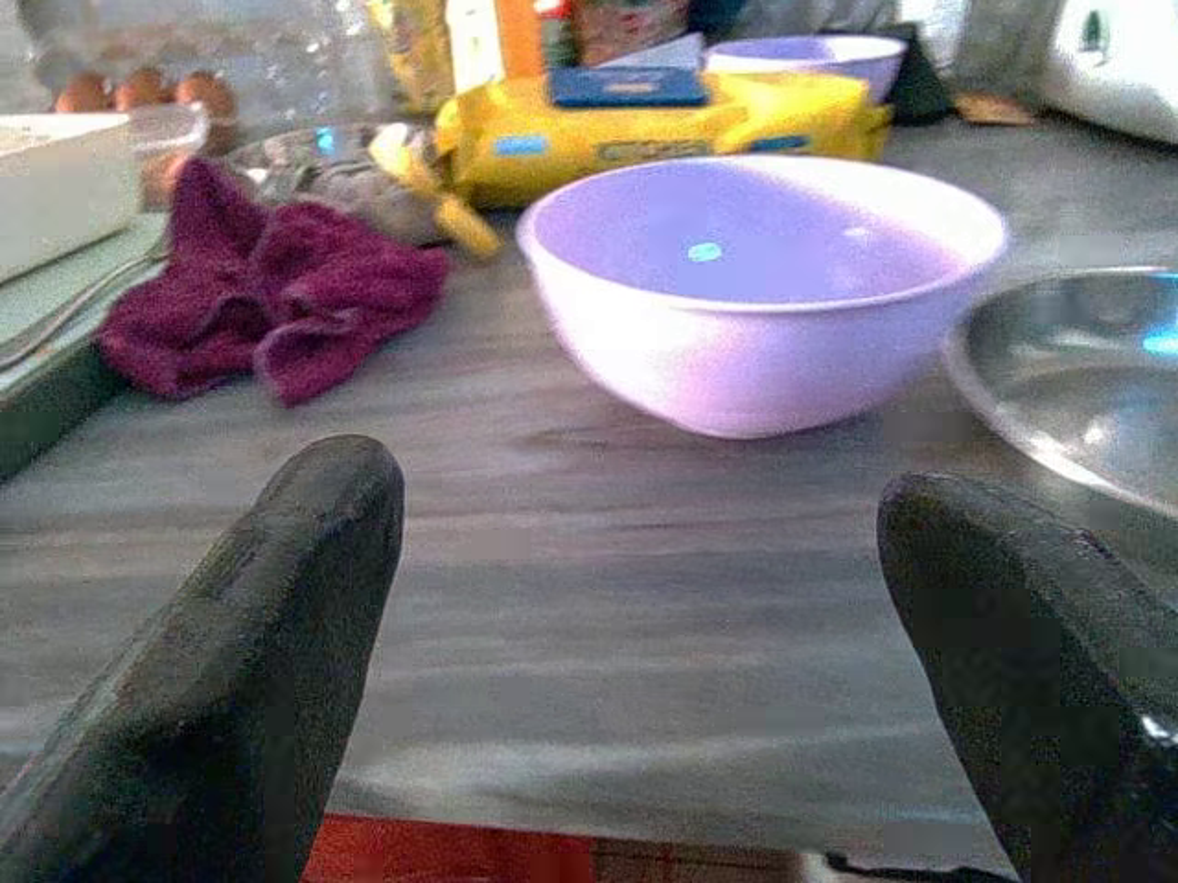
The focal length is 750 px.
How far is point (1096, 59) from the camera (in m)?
0.512
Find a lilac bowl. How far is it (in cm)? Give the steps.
Pixel: (692, 332)
Endpoints: (542, 297), (970, 297)
Span in pixels = 970 - 542 = 428 px
Physical span ≈ 11.5 cm
Depth = focal length · physical span / span in pixels = 750 · 11.5 / 428 = 20.2 cm
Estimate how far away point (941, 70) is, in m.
0.618
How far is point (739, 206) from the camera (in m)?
0.283
